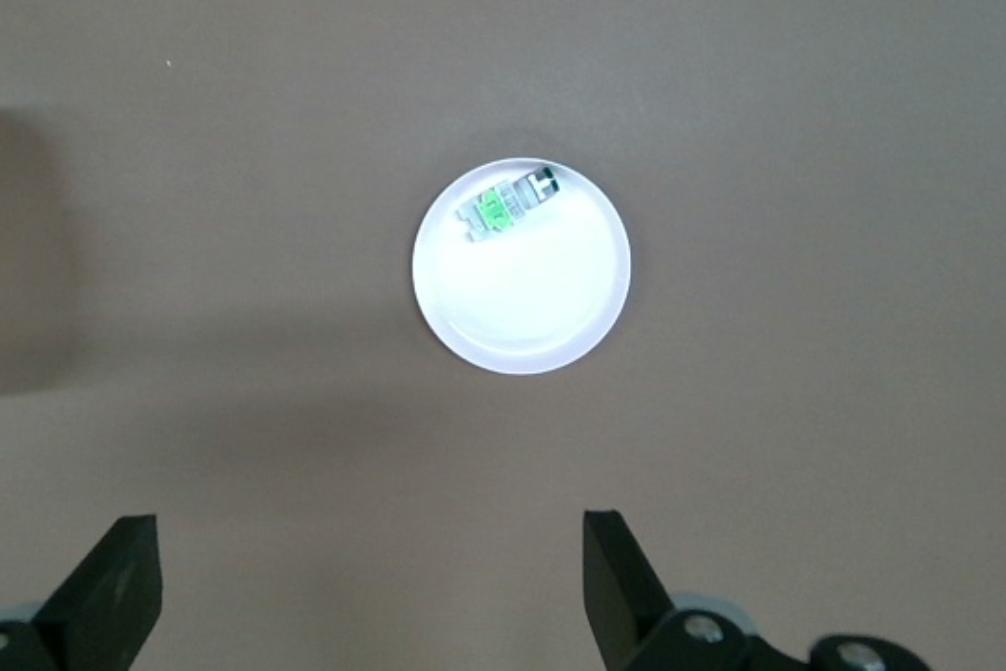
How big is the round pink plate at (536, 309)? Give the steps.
Physical size: about 18.8 cm
Opposite edges: (411, 266), (631, 266)
Size in pixels = 631 - 411 = 220 px
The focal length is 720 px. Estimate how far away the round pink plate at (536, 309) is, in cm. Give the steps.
Depth = focal length * physical size / size in pixels = 720 * 18.8 / 220 = 61.5 cm
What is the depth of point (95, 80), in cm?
63.0
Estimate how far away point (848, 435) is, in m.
0.632
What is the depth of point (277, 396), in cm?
64.9
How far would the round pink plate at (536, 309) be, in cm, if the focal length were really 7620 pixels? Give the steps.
Depth = focal length * physical size / size in pixels = 7620 * 18.8 / 220 = 651.2 cm
